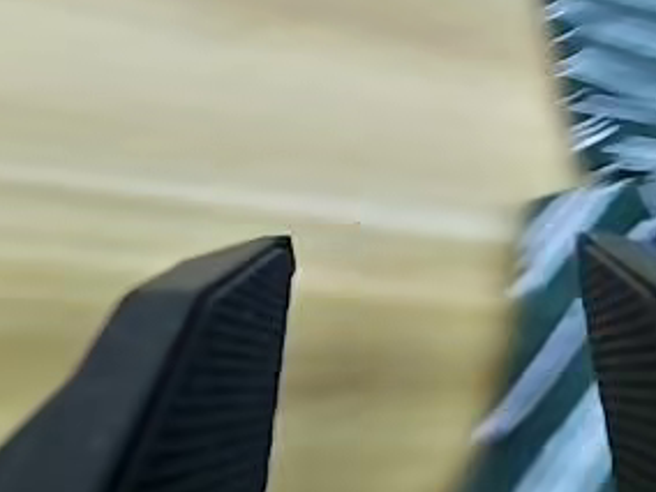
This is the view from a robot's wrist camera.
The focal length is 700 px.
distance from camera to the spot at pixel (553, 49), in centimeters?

24.7 cm.

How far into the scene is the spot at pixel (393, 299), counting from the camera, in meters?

0.181 m.

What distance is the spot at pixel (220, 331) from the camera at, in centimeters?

7.4 cm.

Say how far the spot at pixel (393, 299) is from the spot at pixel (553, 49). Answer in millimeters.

126 mm.

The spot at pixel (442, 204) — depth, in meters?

0.201 m.

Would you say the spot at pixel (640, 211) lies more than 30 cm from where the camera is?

No.

